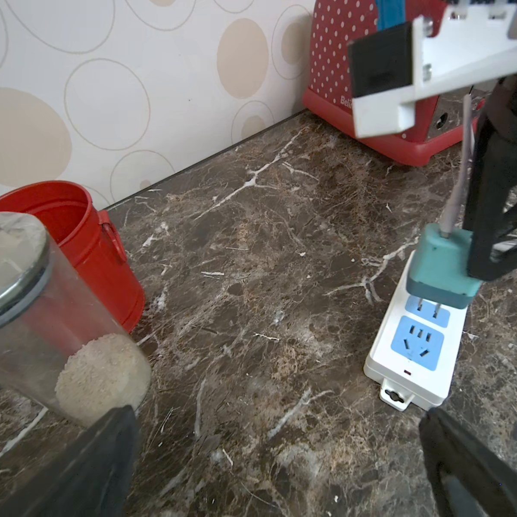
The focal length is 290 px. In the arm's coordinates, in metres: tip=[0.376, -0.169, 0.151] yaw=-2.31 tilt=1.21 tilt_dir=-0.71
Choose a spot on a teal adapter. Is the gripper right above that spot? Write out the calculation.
Teal adapter: pixel (439, 281)
Going straight down, the gripper lands at: (289, 484)
Gap right in the picture: about 0.107 m
Gap up in the picture: about 0.095 m
Picture right, in the arm's axes = (cos(yaw), sin(yaw)) = (cos(-2.31), sin(-2.31)) = (-0.674, -0.739)
Picture up, in the arm's axes = (-sin(yaw), cos(yaw)) = (0.739, -0.674)
Move = gap right * picture right + gap up * picture up = 0.107 * (-0.674, -0.739) + 0.095 * (0.739, -0.674) = (-0.002, -0.143) m
Target = tip + move = (0.376, -0.169) + (-0.002, -0.143) = (0.374, -0.312) m
Distance to move = sqrt((-0.002)^2 + (-0.143)^2) = 0.143 m
Lined up (within 0.02 m)? 0.143 >= 0.02, so no
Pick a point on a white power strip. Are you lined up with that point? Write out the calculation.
White power strip: pixel (413, 356)
Going straight down, the gripper lands at: (289, 484)
Gap right in the picture: about 0.099 m
Gap up in the picture: about 0.071 m
Picture right, in the arm's axes = (cos(yaw), sin(yaw)) = (cos(-2.31), sin(-2.31)) = (-0.674, -0.739)
Picture up, in the arm's axes = (-sin(yaw), cos(yaw)) = (0.739, -0.674)
Move = gap right * picture right + gap up * picture up = 0.099 * (-0.674, -0.739) + 0.071 * (0.739, -0.674) = (-0.014, -0.121) m
Target = tip + move = (0.376, -0.169) + (-0.014, -0.121) = (0.362, -0.290) m
Distance to move = sqrt((-0.014)^2 + (-0.121)^2) = 0.122 m
Lined up (within 0.02 m)? 0.122 >= 0.02, so no
